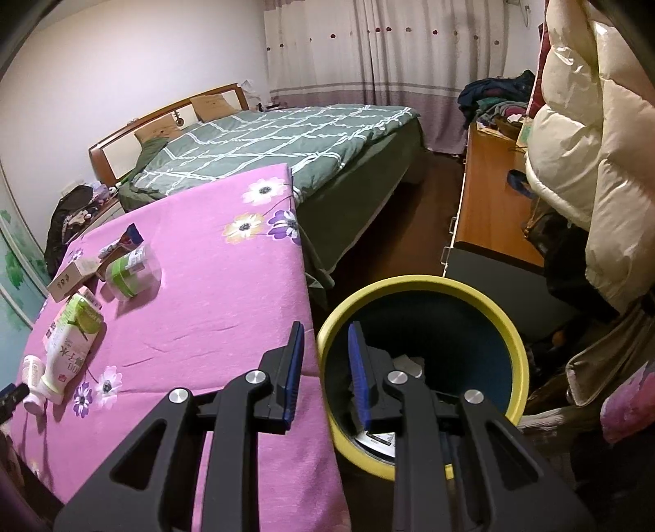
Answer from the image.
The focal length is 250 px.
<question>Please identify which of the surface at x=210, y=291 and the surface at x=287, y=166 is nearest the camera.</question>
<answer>Pretty sure it's the surface at x=210, y=291.</answer>
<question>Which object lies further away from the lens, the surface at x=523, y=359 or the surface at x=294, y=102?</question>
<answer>My answer is the surface at x=294, y=102.</answer>
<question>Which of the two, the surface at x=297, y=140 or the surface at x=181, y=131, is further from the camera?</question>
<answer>The surface at x=181, y=131 is further.</answer>
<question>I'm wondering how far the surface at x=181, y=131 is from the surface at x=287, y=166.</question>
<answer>About 7.3ft apart.</answer>
